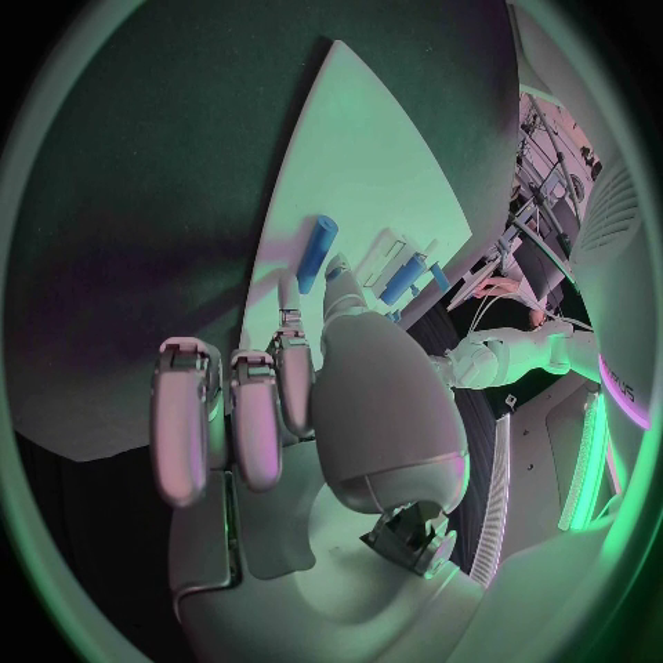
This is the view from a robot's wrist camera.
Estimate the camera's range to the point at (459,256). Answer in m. 0.367
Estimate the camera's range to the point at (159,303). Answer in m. 0.092
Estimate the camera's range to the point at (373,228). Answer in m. 0.148
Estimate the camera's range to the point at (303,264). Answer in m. 0.131
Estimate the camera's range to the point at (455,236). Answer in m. 0.256
